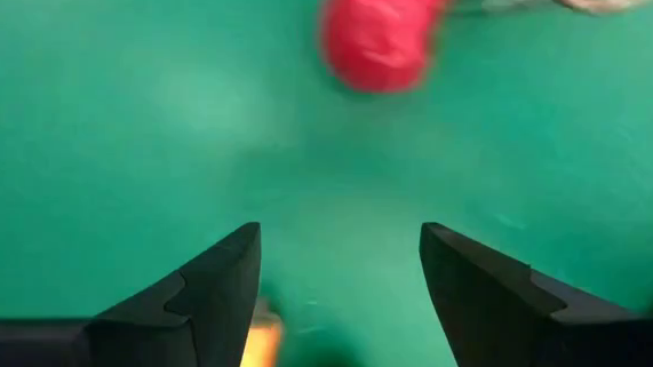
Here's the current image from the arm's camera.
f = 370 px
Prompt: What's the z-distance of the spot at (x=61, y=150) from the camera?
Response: 23.9cm

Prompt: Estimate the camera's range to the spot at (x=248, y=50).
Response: 23.1cm

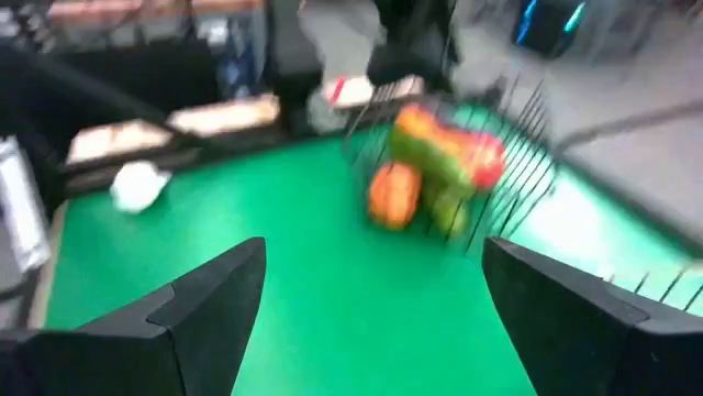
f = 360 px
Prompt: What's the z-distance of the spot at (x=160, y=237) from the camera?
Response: 45.2cm

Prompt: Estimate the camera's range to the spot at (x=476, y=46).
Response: 337.8cm

